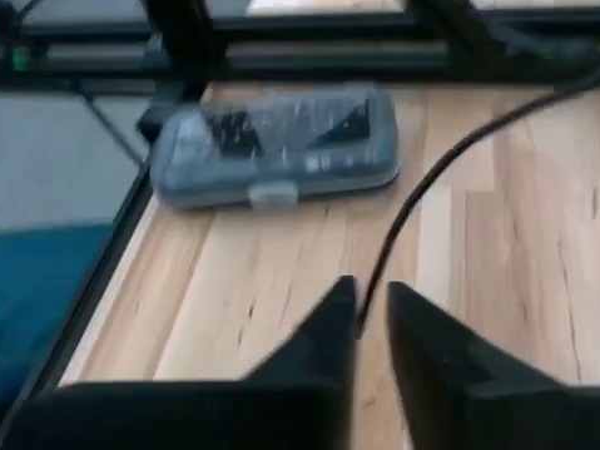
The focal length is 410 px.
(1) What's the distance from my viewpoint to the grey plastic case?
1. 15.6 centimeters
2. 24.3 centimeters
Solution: 2
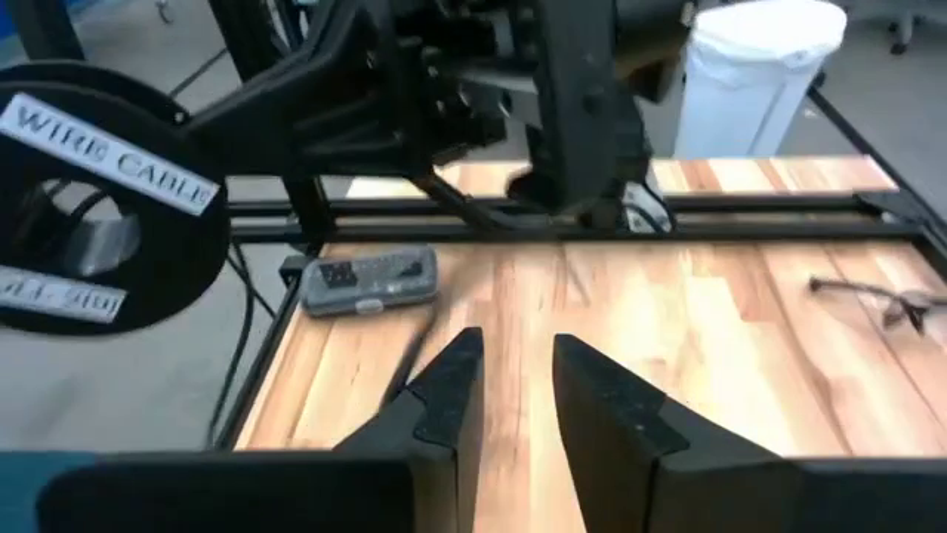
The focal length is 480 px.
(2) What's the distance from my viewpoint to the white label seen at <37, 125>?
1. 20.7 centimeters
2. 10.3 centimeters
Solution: 2
